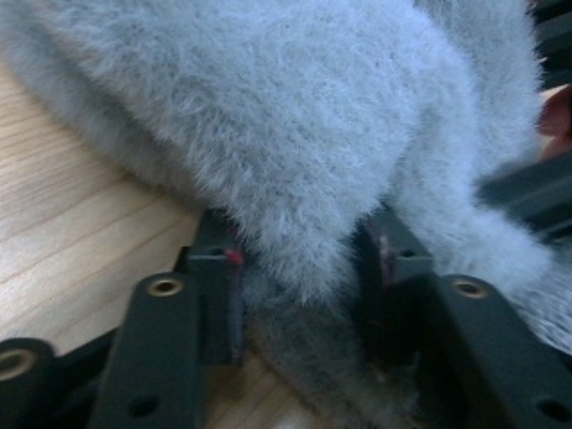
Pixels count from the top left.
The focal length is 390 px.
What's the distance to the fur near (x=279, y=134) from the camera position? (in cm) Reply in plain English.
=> The camera is separated from the fur near (x=279, y=134) by 7.8 cm.
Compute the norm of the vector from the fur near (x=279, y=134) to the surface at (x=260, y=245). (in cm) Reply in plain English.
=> The distance separating the fur near (x=279, y=134) and the surface at (x=260, y=245) is roughly 2.3 cm.
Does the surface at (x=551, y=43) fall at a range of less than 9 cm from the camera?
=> no
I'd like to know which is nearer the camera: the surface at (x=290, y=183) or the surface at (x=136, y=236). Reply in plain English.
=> Of the surface at (x=290, y=183) and the surface at (x=136, y=236), nearest the camera position is the surface at (x=290, y=183).
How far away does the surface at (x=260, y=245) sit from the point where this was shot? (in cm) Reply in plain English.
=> The distance from the camera to the surface at (x=260, y=245) is 8.2 cm.
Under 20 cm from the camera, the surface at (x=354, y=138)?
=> yes
